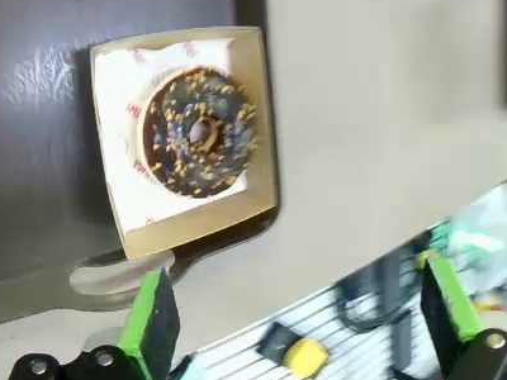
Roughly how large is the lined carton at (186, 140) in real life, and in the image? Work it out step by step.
Physical size ≈ 15.1 cm
Endpoints: (173, 32), (199, 238)
Size in pixels = sqrt((199 - 173)^2 + (238 - 32)^2) = 208 px
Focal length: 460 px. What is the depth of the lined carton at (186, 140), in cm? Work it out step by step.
Depth = focal length * physical size / size in pixels = 460 * 15.1 / 208 = 33.4 cm
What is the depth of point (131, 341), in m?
0.096
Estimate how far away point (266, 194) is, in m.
0.365
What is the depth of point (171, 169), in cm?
30.1
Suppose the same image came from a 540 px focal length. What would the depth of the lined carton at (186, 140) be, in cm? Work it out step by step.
Depth = focal length * physical size / size in pixels = 540 * 15.1 / 208 = 39.2 cm
